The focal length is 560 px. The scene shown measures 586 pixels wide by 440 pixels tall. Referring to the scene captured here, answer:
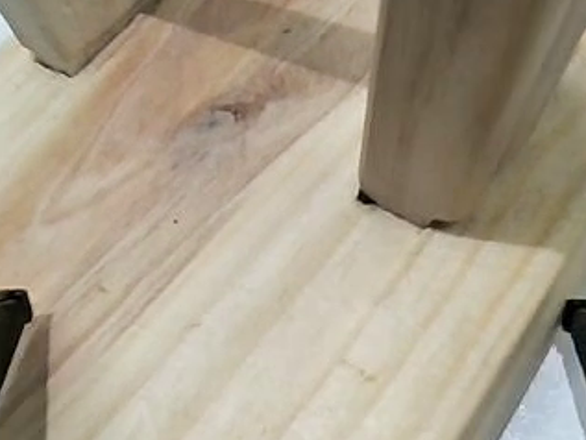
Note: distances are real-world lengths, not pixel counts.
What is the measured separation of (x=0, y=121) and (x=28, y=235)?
0.04 meters

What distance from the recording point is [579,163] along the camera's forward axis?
0.10 meters

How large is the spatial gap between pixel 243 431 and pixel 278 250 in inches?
1.24

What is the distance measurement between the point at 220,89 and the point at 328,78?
0.076 feet

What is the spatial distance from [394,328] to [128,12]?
104 mm

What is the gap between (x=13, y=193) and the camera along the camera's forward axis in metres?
0.12

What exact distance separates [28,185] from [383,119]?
7.9 cm

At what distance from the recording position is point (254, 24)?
13.0cm

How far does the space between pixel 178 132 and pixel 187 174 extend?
1.2 centimetres

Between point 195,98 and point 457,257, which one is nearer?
point 457,257

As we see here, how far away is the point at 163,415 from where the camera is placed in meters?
0.09

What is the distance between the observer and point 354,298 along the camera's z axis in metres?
0.08

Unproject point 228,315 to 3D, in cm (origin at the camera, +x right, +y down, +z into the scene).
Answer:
(-1.1, 1.6, 9.4)

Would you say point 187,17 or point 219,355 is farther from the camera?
point 187,17

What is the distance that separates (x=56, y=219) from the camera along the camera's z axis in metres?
0.12

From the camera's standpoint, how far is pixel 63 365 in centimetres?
9.6

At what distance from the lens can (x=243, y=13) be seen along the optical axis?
13.3 cm

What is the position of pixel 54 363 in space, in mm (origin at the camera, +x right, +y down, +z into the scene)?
(-41, 25, 96)

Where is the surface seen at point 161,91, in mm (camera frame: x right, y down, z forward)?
(-29, -28, 127)

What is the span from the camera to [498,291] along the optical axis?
83 millimetres

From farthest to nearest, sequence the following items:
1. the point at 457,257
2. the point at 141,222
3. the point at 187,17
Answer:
the point at 187,17 → the point at 141,222 → the point at 457,257

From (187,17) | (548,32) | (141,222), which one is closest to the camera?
(548,32)
